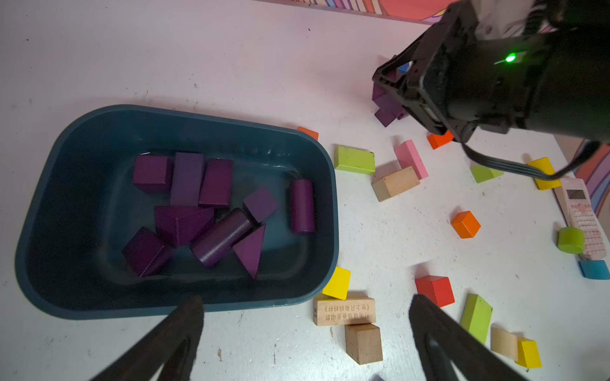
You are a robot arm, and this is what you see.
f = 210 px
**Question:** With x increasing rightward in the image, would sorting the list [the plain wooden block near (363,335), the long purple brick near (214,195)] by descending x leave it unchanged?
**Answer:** yes

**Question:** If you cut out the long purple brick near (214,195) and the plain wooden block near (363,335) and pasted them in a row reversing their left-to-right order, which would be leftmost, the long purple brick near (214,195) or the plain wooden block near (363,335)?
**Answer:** the plain wooden block

